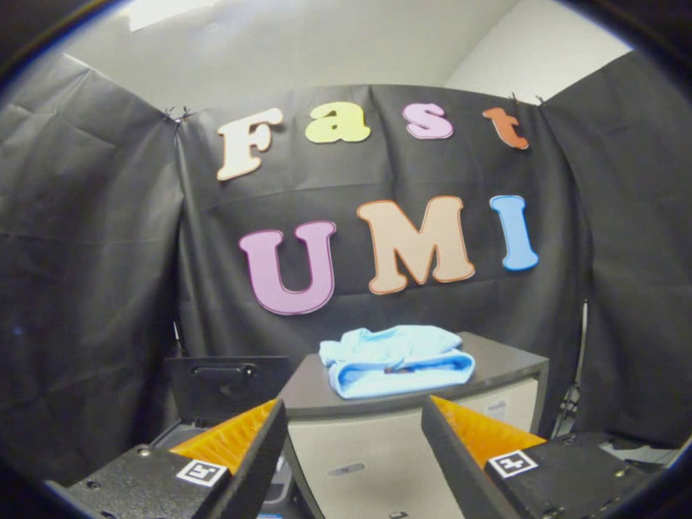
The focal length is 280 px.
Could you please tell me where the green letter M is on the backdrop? The M is actually orange-tan, between the U and the I.
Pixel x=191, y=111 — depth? Depth: 1004 mm.
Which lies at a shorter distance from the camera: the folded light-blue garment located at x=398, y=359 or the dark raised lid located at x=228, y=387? The folded light-blue garment, by the look of it.
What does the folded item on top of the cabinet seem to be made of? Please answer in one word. Fabric
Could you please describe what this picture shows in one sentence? A two-fingered gripper faces a small cabinet with a folded light-blue cloth item on top, in front of a black backdrop decorated with colourful letters.
